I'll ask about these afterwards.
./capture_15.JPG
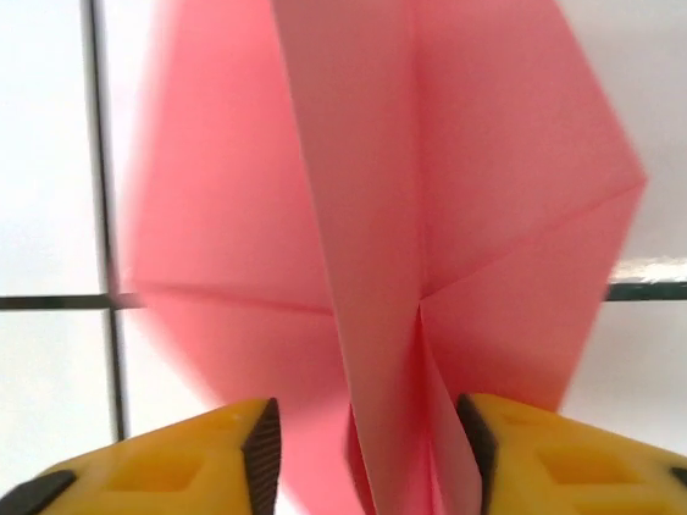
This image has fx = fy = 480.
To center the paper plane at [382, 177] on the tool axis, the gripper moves 3 mm right and 41 mm up.
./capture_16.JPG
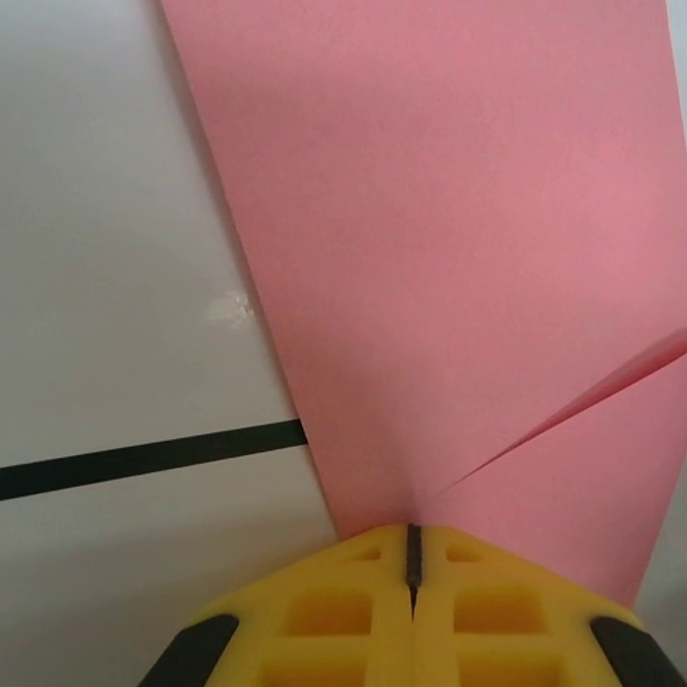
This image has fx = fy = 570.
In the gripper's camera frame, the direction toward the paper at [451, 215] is up.
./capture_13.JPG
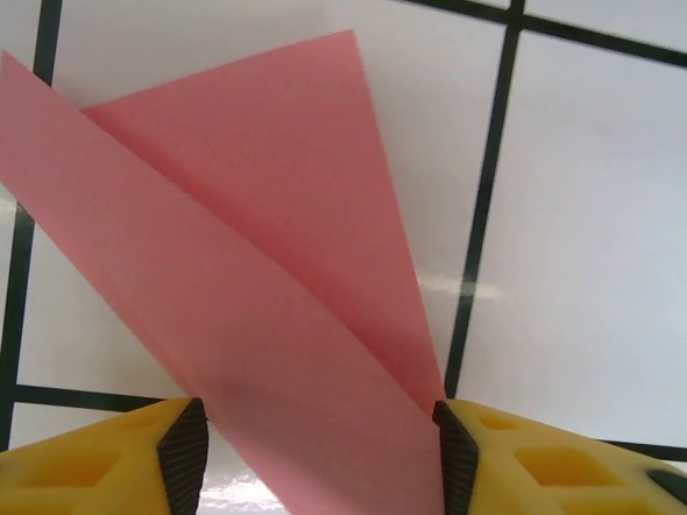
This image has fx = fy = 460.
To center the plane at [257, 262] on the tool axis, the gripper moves 13 mm left and 27 mm up.
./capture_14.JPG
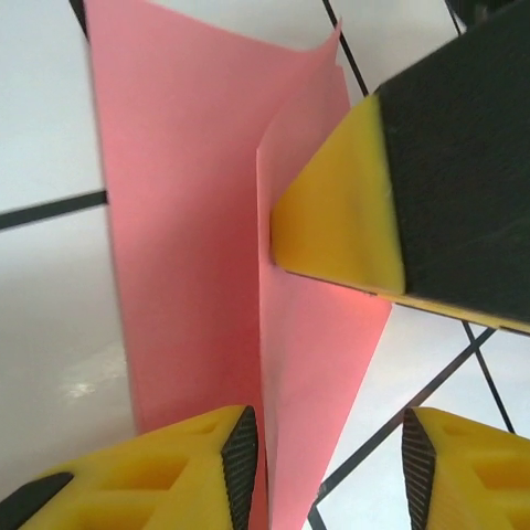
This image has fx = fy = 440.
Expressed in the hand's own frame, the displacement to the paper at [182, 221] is 41 mm left, 30 mm up and 45 mm forward.
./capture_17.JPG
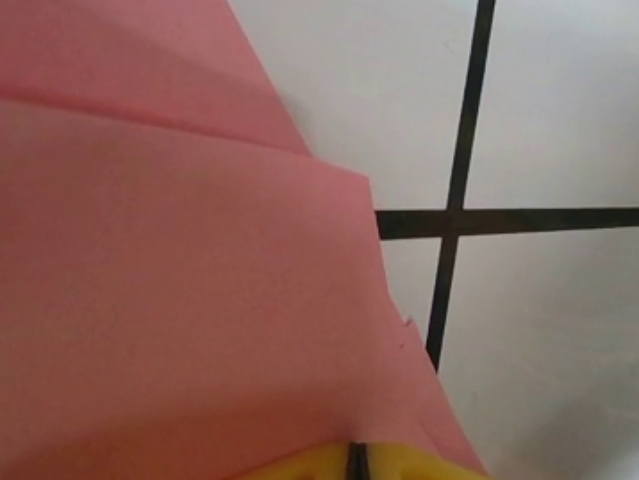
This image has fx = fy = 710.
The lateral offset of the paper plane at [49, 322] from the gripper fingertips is 28 mm left.
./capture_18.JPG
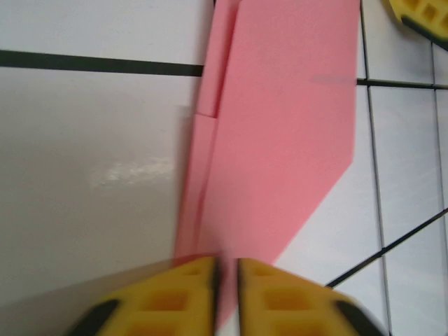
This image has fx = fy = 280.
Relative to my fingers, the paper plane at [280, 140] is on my right.
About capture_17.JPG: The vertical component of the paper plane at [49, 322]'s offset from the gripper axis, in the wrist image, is 36 mm up.
